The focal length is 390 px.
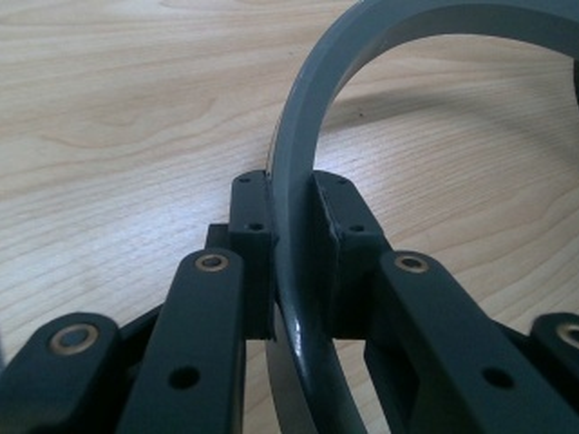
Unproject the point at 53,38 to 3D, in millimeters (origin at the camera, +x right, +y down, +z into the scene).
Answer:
(-108, -82, 171)

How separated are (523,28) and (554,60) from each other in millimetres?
127

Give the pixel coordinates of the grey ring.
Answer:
(308, 172)

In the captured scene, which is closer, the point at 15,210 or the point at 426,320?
the point at 426,320

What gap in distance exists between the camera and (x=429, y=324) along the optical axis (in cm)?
6.2

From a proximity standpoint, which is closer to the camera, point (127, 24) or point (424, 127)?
point (127, 24)

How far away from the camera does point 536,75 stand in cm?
26.2

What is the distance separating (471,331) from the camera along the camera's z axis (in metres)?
0.06

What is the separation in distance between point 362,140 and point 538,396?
166 mm

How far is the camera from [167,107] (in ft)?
0.58

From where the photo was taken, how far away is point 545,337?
0.07 metres

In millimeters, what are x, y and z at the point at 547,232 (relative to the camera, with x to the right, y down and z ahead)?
(140, 8, 221)

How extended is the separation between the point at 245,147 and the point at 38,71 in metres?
0.10

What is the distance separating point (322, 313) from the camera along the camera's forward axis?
91 millimetres

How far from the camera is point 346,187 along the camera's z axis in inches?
3.97

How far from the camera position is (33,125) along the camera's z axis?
0.514ft

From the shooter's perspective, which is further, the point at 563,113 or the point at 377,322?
the point at 563,113

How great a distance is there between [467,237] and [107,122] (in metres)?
0.18
